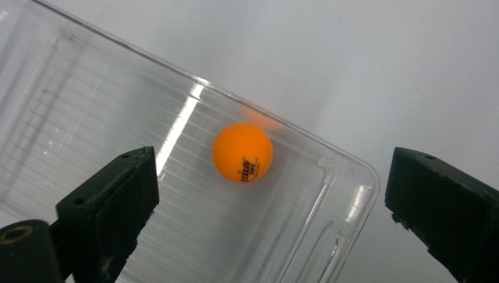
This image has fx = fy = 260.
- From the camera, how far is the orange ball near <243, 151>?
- About 0.156 meters from the camera.
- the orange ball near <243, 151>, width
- roughly 0.038 meters
